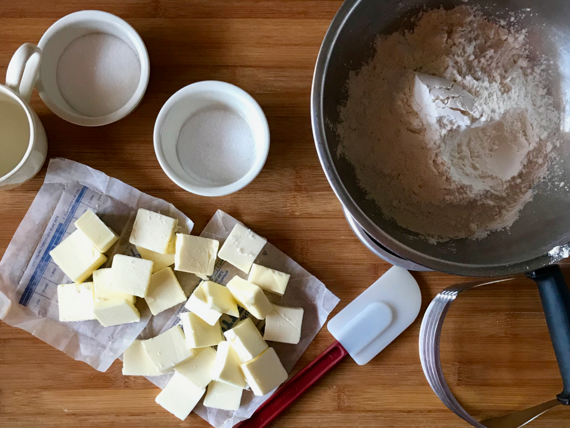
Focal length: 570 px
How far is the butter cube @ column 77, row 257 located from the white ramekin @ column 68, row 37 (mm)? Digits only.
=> 173
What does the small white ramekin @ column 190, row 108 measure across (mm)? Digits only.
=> 88
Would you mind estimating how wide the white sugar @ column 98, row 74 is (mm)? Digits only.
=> 67
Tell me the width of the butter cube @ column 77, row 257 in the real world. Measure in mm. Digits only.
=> 33
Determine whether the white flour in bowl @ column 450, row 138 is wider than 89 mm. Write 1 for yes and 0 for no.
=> 1
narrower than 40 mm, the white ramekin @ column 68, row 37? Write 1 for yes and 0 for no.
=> 0
